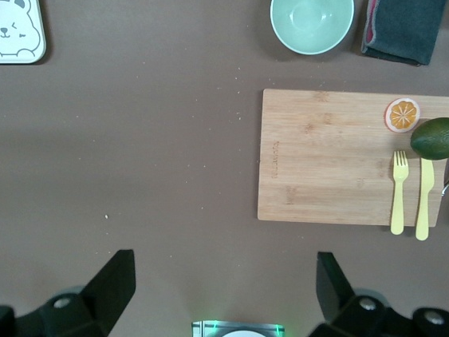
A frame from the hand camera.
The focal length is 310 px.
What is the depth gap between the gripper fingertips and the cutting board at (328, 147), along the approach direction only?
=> The cutting board at (328, 147): 36.9 centimetres.
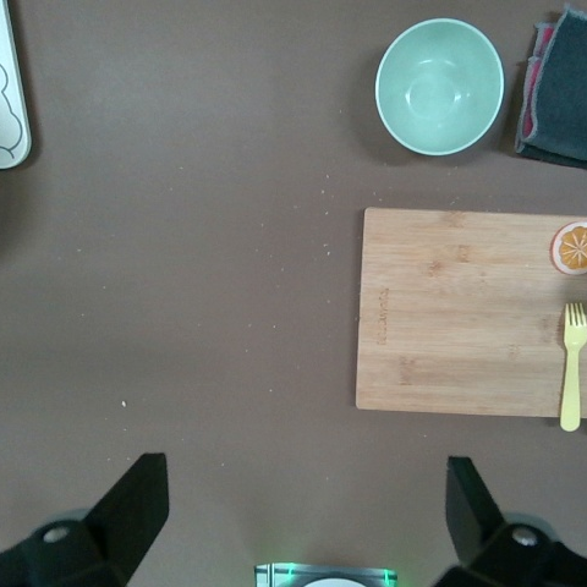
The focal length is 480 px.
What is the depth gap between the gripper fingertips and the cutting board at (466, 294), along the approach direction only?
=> The cutting board at (466, 294): 36.7 centimetres.
